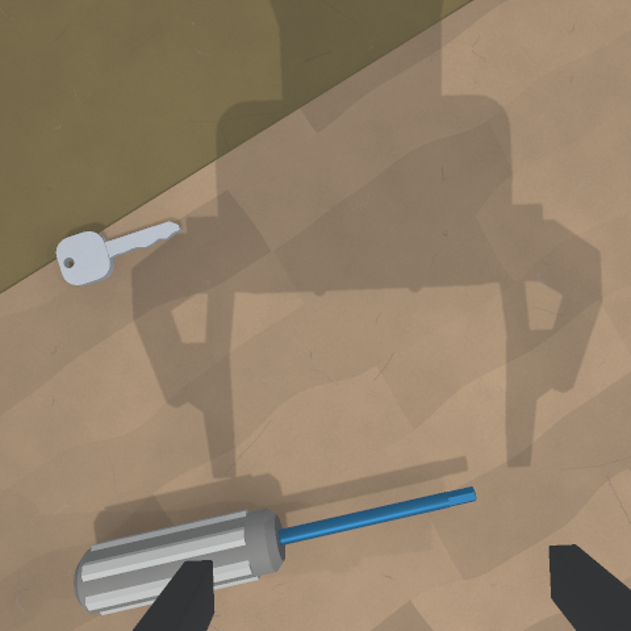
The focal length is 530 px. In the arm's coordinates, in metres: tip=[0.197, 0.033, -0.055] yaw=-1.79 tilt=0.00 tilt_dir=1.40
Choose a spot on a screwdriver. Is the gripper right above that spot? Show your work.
Screwdriver: pixel (222, 542)
Where the gripper would land: (373, 525)
Error right in the image: about -0.052 m
Error up in the image: about 0.005 m, after correcting for the viewing angle (in raw pixels, the point is below the landing spot)
Image right, in the arm's axes = (cos(yaw), sin(yaw)) = (cos(-1.79), sin(-1.79)) = (-0.217, -0.976)
Image up, in the arm's axes = (-sin(yaw), cos(yaw)) = (0.976, -0.217)
Move = error right * image right + error up * image up = -0.052 * (-0.217, -0.976) + 0.005 * (0.976, -0.217) = (0.016, 0.050) m
Goal = tip + move = (0.197, 0.033) + (0.016, 0.050) = (0.213, 0.083) m
Distance to move = sqrt(0.016^2 + 0.050^2) = 0.052 m
Lined up (within 0.02 m)? 0.052 >= 0.02, so no
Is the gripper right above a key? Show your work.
Key: pixel (103, 253)
Where the gripper would land: (373, 525)
Error right in the image: about -0.098 m
Error up in the image: about 0.108 m
Image right, in the arm's axes = (cos(yaw), sin(yaw)) = (cos(-1.79), sin(-1.79)) = (-0.217, -0.976)
Image up, in the arm's axes = (-sin(yaw), cos(yaw)) = (0.976, -0.217)
Move = error right * image right + error up * image up = -0.098 * (-0.217, -0.976) + 0.108 * (0.976, -0.217) = (0.127, 0.072) m
Goal = tip + move = (0.197, 0.033) + (0.127, 0.072) = (0.324, 0.105) m
Distance to move = sqrt(0.127^2 + 0.072^2) = 0.146 m
Lined up (within 0.02 m)? 0.146 >= 0.02, so no
